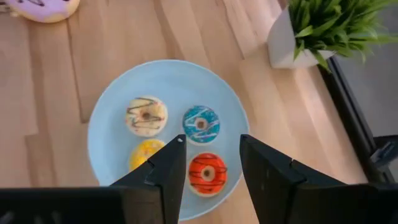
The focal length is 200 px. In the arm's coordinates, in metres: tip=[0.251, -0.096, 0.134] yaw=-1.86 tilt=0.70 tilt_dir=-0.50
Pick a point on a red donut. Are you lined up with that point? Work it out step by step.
Red donut: pixel (207, 172)
Spot straight below the gripper: (186, 164)
Offset right in the picture ~ 0.022 m
Offset up in the picture ~ -0.010 m
Picture right, in the arm's axes = (cos(yaw), sin(yaw)) = (cos(-1.86), sin(-1.86)) = (-0.285, -0.958)
Picture up, in the arm's axes = (-sin(yaw), cos(yaw)) = (0.958, -0.285)
Move = offset right * picture right + offset up * picture up = 0.022 * (-0.285, -0.958) + (-0.010) * (0.958, -0.285) = (-0.016, -0.018) m
New position = tip + move = (0.251, -0.096) + (-0.016, -0.018) = (0.235, -0.114) m
Length of the move = sqrt((-0.016)**2 + (-0.018)**2) = 0.024 m
Lined up (within 0.02 m)? 0.024 >= 0.02, so no
